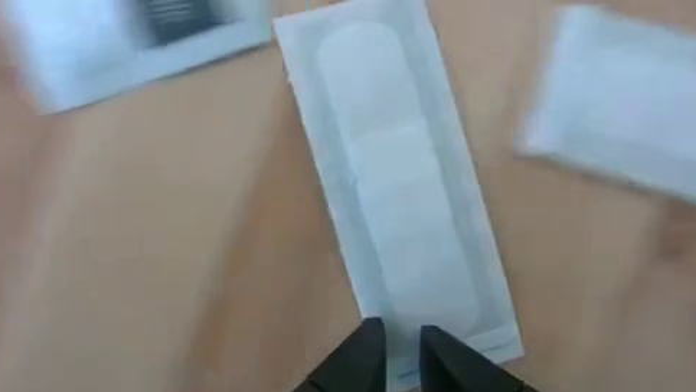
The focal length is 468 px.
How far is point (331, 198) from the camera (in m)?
0.09
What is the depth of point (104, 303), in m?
0.10
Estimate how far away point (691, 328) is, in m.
0.09
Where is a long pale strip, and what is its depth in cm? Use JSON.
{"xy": [393, 187], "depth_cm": 9.0}
